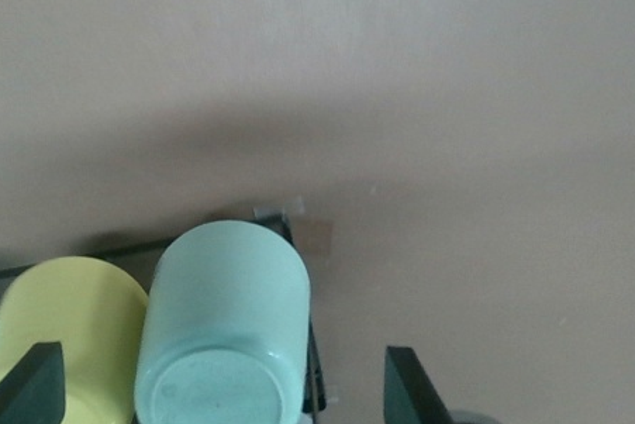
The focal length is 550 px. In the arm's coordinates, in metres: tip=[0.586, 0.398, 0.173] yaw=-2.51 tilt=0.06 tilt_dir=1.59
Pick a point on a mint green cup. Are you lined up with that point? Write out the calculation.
Mint green cup: pixel (225, 330)
Spot straight below the gripper: (236, 317)
Gap right in the image ≈ -0.004 m
Gap up in the image ≈ -0.002 m
Image right, in the arm's axes = (cos(yaw), sin(yaw)) = (cos(-2.51), sin(-2.51)) = (-0.807, -0.590)
Image up, in the arm's axes = (-sin(yaw), cos(yaw)) = (0.590, -0.807)
Move = gap right · image right + gap up · image up = -0.004 · (-0.807, -0.590) + (-0.002) · (0.590, -0.807) = (0.002, 0.004) m
New position = tip + move = (0.586, 0.398) + (0.002, 0.004) = (0.588, 0.402) m
Length of the move = √(0.002² + 0.004²) = 0.004 m
Lined up (within 0.02 m)? 0.004 < 0.02, so yes
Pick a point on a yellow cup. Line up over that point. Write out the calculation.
Yellow cup: pixel (85, 304)
Spot straight below the gripper: (236, 317)
Gap right in the image ≈ -0.069 m
Gap up in the image ≈ -0.013 m, after correcting for the viewing angle (in raw pixels, the point is above the landing spot)
Image right, in the arm's axes = (cos(yaw), sin(yaw)) = (cos(-2.51), sin(-2.51)) = (-0.807, -0.590)
Image up, in the arm's axes = (-sin(yaw), cos(yaw)) = (0.590, -0.807)
Move = gap right · image right + gap up · image up = -0.069 · (-0.807, -0.590) + (-0.013) · (0.590, -0.807) = (0.048, 0.051) m
New position = tip + move = (0.586, 0.398) + (0.048, 0.051) = (0.634, 0.449) m
Length of the move = √(0.048² + 0.051²) = 0.070 m
Lined up before moving (within 0.02 m)? 0.070 ≥ 0.02, so no
